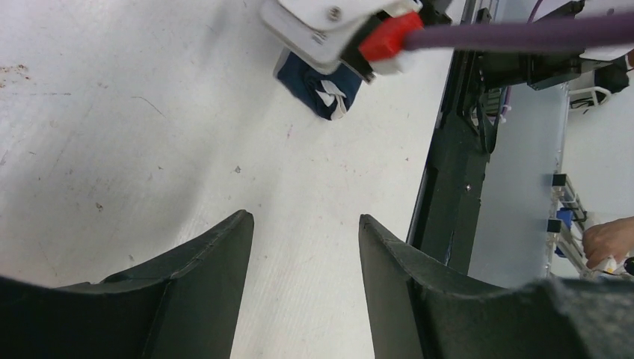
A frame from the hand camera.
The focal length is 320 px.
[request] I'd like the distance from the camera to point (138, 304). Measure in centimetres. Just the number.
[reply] 5.7
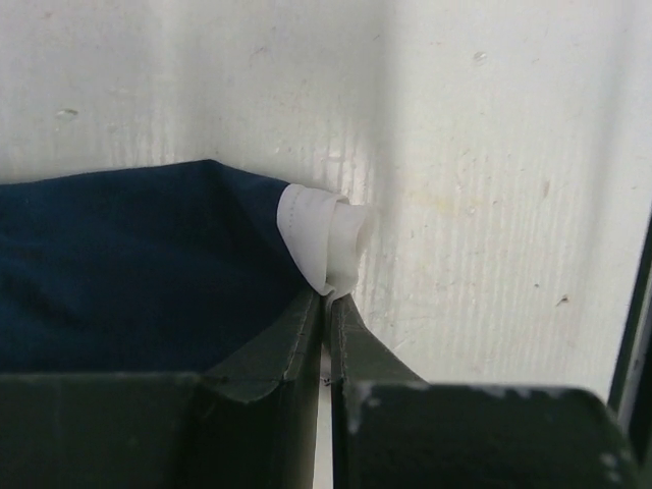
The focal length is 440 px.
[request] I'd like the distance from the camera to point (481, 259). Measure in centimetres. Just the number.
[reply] 16.9
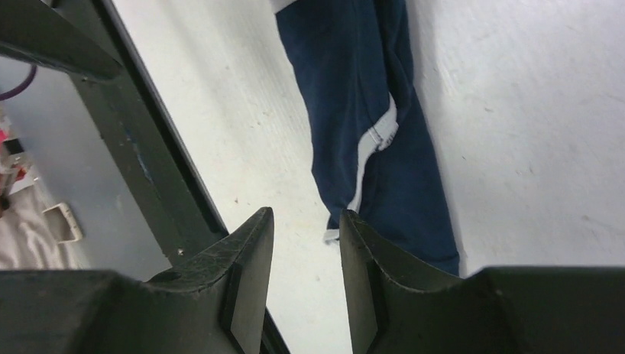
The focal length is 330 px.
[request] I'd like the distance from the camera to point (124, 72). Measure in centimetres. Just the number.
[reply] 36.1
